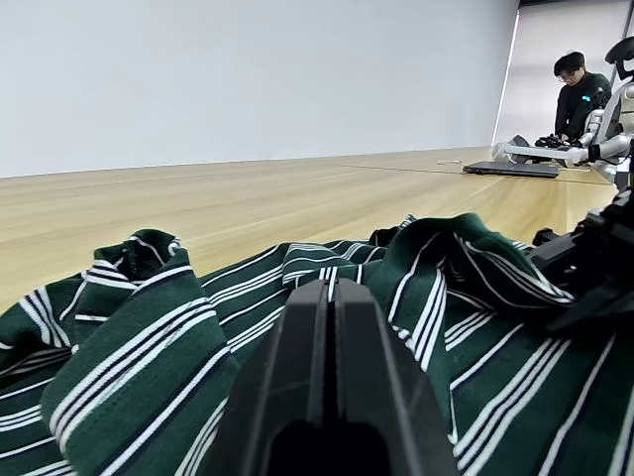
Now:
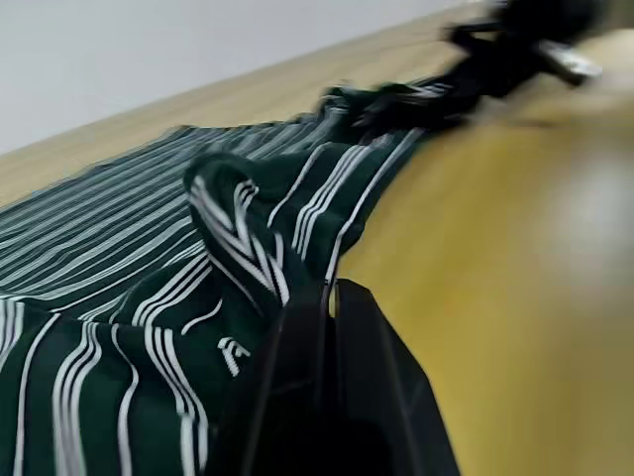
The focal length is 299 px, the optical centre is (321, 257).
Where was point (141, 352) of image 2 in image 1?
moved
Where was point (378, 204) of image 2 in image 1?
hidden
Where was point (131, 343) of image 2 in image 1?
moved
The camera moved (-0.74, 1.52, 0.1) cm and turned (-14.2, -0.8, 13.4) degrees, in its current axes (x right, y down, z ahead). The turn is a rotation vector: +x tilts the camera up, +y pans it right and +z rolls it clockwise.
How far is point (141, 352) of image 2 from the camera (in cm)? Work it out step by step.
Same point in image 1: it moved, so can't triangulate
Estimated depth ≈ 11.7 cm
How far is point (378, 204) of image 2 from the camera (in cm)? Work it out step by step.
Same point in image 1: hidden, so can't triangulate
Estimated depth ≈ 18.6 cm
